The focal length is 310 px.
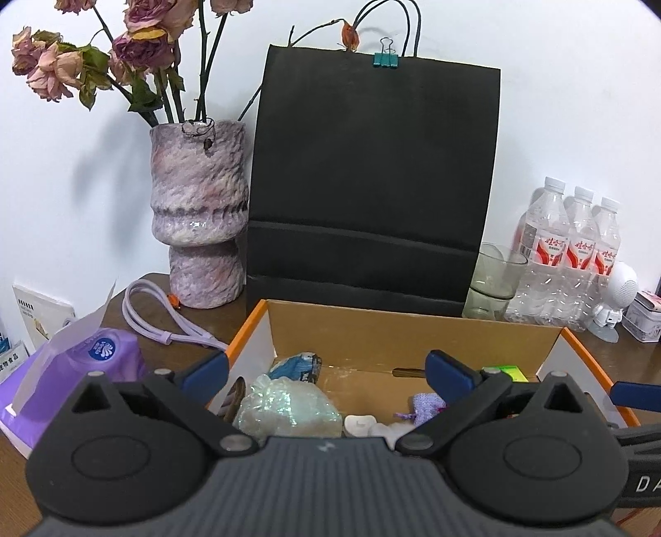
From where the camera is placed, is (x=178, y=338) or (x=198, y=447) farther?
(x=178, y=338)

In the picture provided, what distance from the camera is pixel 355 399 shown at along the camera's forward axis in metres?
0.274

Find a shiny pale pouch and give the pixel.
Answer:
(285, 404)

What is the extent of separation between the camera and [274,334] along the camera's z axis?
306mm

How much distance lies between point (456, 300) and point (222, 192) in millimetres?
302

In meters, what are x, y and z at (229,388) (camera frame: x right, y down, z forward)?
(-0.070, 0.080, 0.205)

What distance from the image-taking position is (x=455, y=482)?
4.5 centimetres

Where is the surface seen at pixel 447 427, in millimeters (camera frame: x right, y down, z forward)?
(29, 36, 64)

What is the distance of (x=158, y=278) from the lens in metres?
0.478

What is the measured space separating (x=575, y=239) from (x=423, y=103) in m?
0.302

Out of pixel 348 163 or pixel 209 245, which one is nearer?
pixel 348 163

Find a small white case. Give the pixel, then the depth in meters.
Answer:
[358, 423], 0.233 meters

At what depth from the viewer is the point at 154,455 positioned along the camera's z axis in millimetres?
48

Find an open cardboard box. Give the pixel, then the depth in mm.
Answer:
(371,333), 298 mm

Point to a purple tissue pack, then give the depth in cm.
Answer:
(73, 371), 16.0 cm

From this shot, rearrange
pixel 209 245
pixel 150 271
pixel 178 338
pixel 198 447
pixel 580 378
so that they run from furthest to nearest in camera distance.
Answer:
pixel 150 271 > pixel 209 245 > pixel 178 338 > pixel 580 378 > pixel 198 447

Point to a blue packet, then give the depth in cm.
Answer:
(298, 365), 28.0 cm

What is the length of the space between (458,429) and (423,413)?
206 millimetres

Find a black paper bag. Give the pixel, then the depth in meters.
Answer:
[371,186], 0.310 meters

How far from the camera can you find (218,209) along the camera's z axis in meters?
0.344

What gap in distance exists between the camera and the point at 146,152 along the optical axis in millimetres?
435

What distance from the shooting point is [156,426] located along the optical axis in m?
0.058

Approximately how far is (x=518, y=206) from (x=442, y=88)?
0.235 metres
